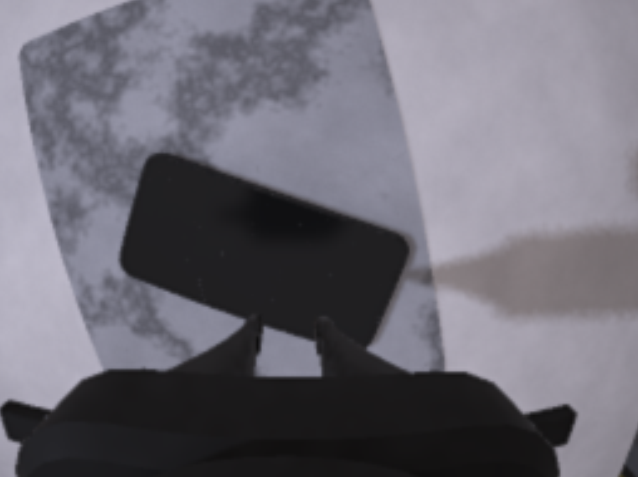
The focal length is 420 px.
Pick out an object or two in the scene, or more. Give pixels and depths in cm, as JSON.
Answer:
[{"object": "phone", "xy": [259, 252], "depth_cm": 22.4}]

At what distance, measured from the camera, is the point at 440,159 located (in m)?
0.228

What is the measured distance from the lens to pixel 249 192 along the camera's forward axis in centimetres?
21.7

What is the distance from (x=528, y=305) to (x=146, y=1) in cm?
29.9

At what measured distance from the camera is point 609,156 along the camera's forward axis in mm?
235

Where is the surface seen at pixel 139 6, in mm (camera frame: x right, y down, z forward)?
(-101, -129, 197)

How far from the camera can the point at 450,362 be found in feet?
0.844

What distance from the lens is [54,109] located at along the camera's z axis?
20.7 centimetres

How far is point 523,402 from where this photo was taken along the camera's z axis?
0.888ft

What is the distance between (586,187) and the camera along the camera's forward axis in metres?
0.238

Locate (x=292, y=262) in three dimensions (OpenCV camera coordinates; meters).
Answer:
(-0.014, 0.013, 0.226)

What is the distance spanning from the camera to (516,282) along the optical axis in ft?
0.814
